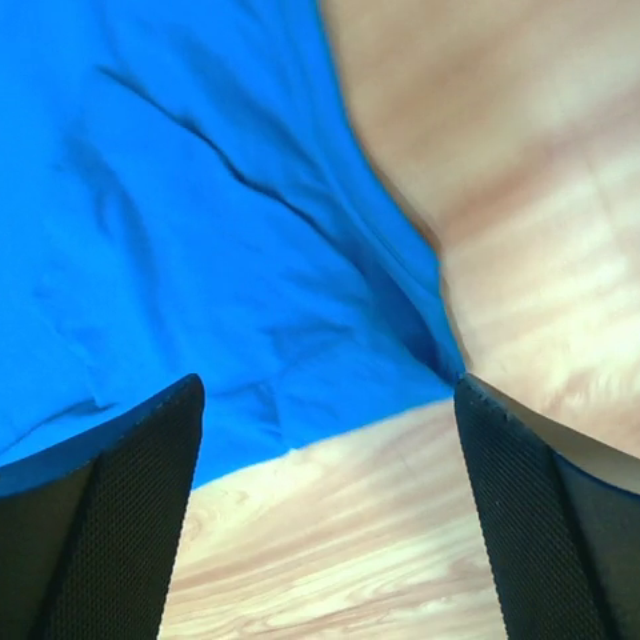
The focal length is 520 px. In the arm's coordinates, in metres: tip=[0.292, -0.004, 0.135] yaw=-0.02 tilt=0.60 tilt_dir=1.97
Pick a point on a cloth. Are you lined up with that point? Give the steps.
Cloth: pixel (151, 206)
Where the gripper would land if lowered vertically: (393, 292)
Offset right in the image ≈ -0.126 m
Offset up in the image ≈ 0.038 m
Image right, in the arm's axes = (cos(yaw), sin(yaw)) = (cos(-0.02), sin(-0.02)) = (1.000, -0.020)
Image up, in the arm's axes = (-sin(yaw), cos(yaw)) = (0.020, 1.000)
Move = offset right × image right + offset up × image up = -0.126 × (1.000, -0.020) + 0.038 × (0.020, 1.000) = (-0.125, 0.041) m
Target = tip + move = (0.292, -0.004) + (-0.125, 0.041) = (0.167, 0.037) m
Length of the move = √((-0.125)² + 0.041²) = 0.132 m
Lined up (within 0.02 m)? 0.132 ≥ 0.02, so no
